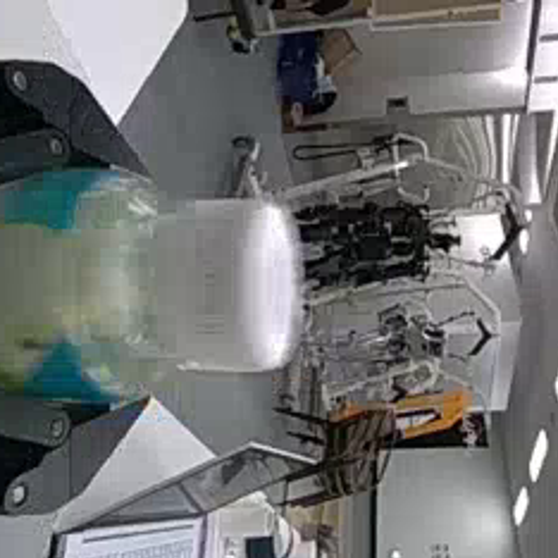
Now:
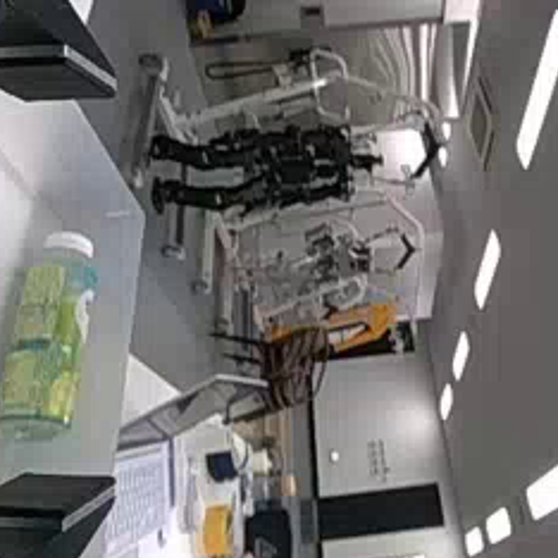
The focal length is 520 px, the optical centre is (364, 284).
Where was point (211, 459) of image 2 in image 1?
[250, 543]
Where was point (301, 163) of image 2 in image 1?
[378, 239]
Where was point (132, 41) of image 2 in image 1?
[229, 126]
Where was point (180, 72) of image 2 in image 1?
[269, 155]
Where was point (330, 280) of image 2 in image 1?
[401, 362]
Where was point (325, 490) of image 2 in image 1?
out of view
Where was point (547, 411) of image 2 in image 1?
out of view
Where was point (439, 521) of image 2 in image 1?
out of view
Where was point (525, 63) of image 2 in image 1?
out of view
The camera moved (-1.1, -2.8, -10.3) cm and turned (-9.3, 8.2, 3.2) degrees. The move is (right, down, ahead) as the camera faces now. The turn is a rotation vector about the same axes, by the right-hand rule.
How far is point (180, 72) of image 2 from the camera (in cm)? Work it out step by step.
Same point in image 1: (269, 155)
Lens distortion: small
With the camera's turn undone = (269, 155) rotated by (9.3, -8.2, -3.2) degrees = (171, 62)
Disparity in y = 62 - 72 = -10 px
Pixels from centre = 62 - 284 = -222 px
Depth = (focal length * move down - pixels from centre * move ahead) / disparity = (520 * (-2.8) - (-222) * (-10.3)) / (-10) = (-1456 - 2286.6) / (-10) = -3742.6 / (-10) = 374.3 cm
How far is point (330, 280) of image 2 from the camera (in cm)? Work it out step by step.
Same point in image 1: (401, 362)
Lens distortion: small
With the camera's turn undone = (401, 362) rotated by (9.3, -8.2, -3.2) degrees = (328, 277)
Disparity in y = 277 - 280 = -3 px, too small to triangulate
Estimated depth ≈ 455.1 cm
